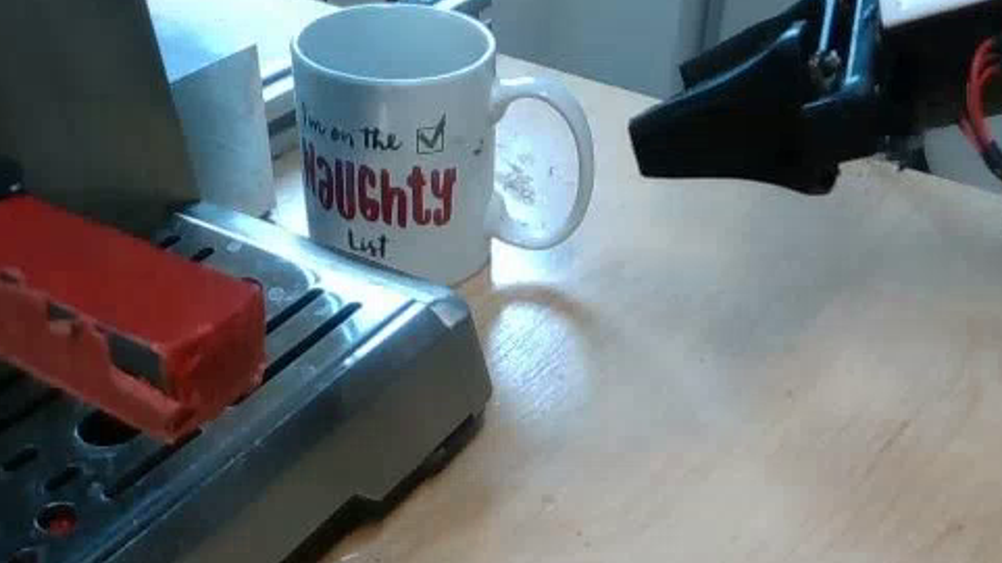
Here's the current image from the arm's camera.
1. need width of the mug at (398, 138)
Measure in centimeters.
approximately 10.7 cm
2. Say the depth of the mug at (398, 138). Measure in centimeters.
approximately 48.7 cm
